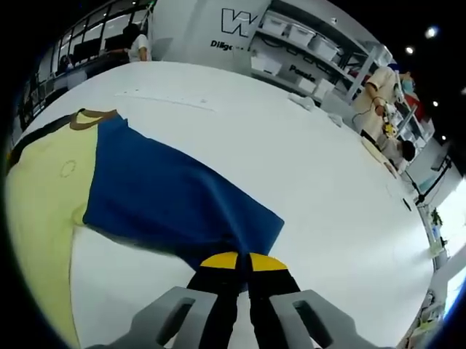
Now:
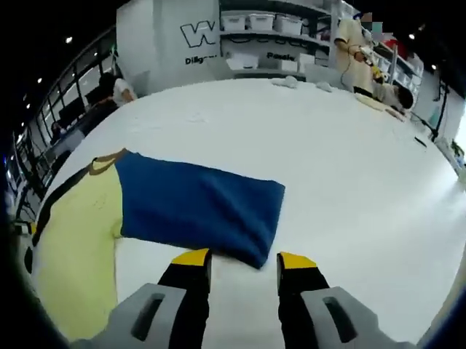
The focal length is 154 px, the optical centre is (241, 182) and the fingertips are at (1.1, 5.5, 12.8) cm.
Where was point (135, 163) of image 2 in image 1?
[121, 132]
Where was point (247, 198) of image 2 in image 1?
[245, 220]
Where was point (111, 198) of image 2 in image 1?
[82, 167]
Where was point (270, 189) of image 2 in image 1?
[269, 220]
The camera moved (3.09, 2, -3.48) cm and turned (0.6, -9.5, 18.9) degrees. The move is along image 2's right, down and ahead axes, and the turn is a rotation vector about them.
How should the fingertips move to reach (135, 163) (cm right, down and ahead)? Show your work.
Same point in image 1: (121, 132)
Lens distortion: too large to triangulate
Depth by eye: about 23.9 cm
Right of the camera: about -19.9 cm
Down from the camera: about -3.6 cm
From the fingertips = (right, down, depth) - fingertips = (-19.9, -3.6, 23.9) - (1.1, 5.5, 12.8) = (-21.0, -9.1, 11.1) cm
Between the fingers? no
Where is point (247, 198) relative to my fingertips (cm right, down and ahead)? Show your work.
Same point in image 1: (245, 220)
Lens distortion: small
Corrected for the turn = (245, 220) rotated by (-0.6, 9.5, -18.9) degrees = (283, 215)
Parallax in x = 283 - 247 = 36 px
Pixels from centre = 283 - 241 = 42 px
Depth = (focal length * move right - pixels from centre * move ahead) / parallax = (154 * 3.09 - 42 * (-3.48)) / 36 = (475.86 - (-146.16)) / 36 = 622.02 / 36 = 17.3 cm
Right of the camera = (x - centre x) * depth / focal length = (247 - 241) * 17.3 / 154 = 0.7 cm
Down from the camera = (y - centre y) * depth / focal length = (198 - 182) * 17.3 / 154 = 1.8 cm
From the fingertips = (right, down, depth) - fingertips = (0.7, 1.8, 17.3) - (1.1, 5.5, 12.8) = (-0.4, -3.7, 4.5) cm
Between the fingers? no
